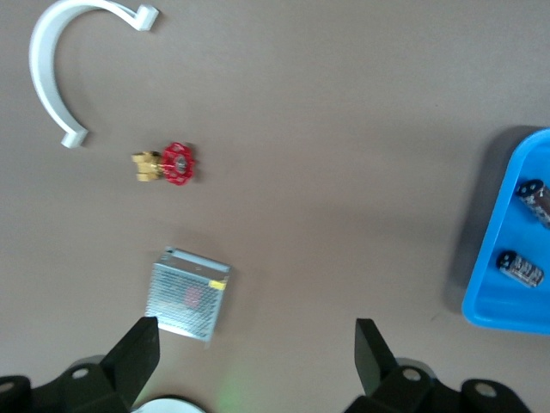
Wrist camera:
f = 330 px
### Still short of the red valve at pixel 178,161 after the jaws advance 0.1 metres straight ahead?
Yes

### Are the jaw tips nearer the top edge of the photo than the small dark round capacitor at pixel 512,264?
No.

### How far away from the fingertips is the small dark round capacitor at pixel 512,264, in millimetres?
That's about 388 millimetres.

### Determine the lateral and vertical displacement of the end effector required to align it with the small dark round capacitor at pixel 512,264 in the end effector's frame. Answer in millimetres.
It's 300 millimetres to the right and 26 millimetres down.

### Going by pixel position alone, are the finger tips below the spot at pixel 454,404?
No.

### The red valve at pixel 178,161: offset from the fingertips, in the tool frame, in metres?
Measured from the fingertips in the gripper's frame, the red valve at pixel 178,161 lies 0.108 metres to the left, 0.099 metres up and 0.241 metres forward.

